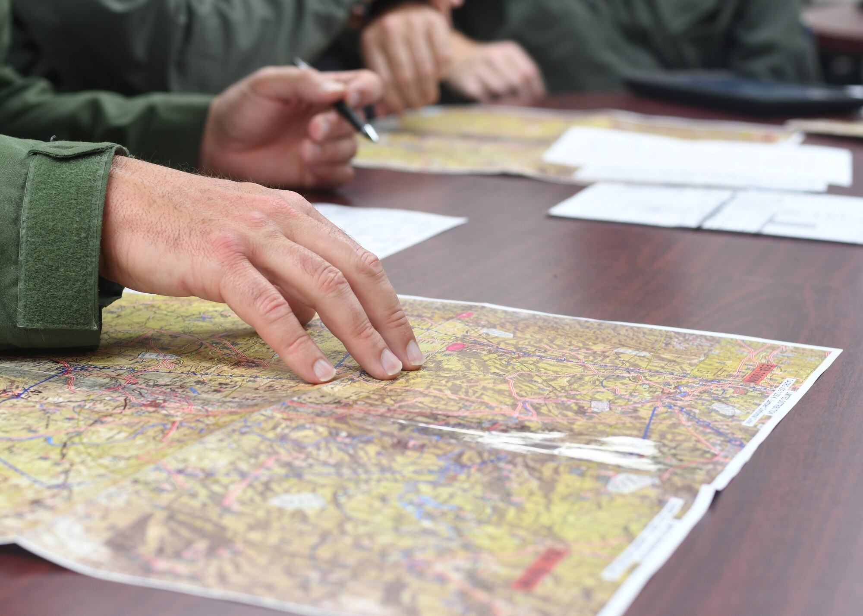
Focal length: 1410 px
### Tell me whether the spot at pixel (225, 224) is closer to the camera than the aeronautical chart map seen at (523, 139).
yep

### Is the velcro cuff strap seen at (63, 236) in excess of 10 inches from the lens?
yep

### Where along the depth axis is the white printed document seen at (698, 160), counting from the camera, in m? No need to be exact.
approx. 1.14 meters

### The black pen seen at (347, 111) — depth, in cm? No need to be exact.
approx. 106 centimeters

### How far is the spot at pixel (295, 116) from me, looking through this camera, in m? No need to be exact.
approx. 1.07 meters

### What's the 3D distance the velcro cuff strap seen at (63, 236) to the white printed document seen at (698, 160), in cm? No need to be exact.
approx. 60 centimeters

